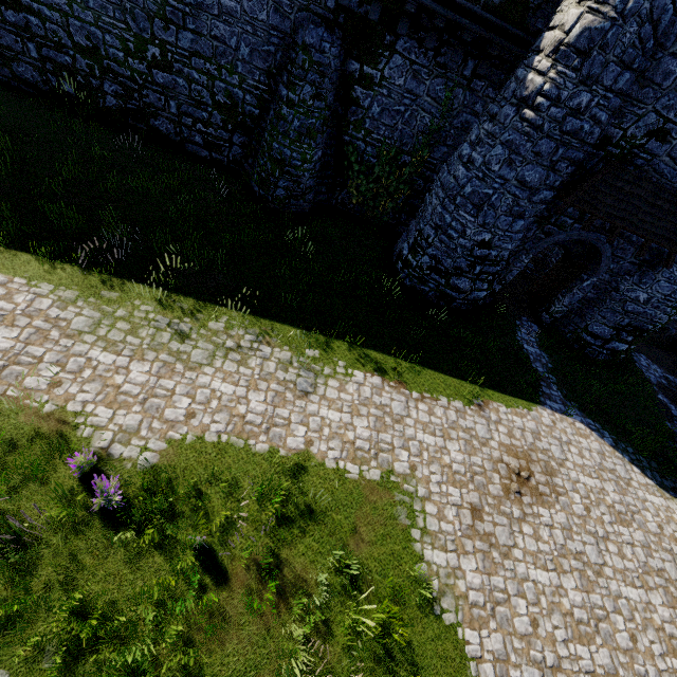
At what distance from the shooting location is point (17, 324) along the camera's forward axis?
7.60m

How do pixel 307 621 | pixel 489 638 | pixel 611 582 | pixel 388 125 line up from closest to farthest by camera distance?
pixel 307 621
pixel 489 638
pixel 611 582
pixel 388 125

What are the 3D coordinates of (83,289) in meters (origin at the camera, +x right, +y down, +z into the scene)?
(-6.55, -1.26, 8.68)

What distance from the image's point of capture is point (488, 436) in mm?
10102

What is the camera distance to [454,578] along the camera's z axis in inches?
289

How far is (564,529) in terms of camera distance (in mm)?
9016

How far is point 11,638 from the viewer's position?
15.6 ft

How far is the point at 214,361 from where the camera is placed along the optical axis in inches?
342

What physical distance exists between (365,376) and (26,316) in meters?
8.40

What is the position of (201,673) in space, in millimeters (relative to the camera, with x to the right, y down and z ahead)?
(-2126, 5196, 5254)

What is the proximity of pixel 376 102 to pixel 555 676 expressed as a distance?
17.0 m

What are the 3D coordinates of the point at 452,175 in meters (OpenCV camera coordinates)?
(3.95, -5.67, 11.75)

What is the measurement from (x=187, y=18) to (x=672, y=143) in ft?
52.0

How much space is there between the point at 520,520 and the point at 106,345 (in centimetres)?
1118

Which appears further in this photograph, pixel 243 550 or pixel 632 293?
pixel 632 293

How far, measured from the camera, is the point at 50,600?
16.4 ft

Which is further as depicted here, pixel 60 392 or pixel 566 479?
pixel 566 479

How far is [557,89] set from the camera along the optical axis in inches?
353

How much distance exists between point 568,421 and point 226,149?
17.1m

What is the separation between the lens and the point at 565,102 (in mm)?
9070

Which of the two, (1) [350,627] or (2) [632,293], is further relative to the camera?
(2) [632,293]

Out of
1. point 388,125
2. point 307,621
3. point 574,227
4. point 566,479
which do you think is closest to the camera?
point 307,621

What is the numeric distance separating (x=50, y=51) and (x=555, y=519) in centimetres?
2277
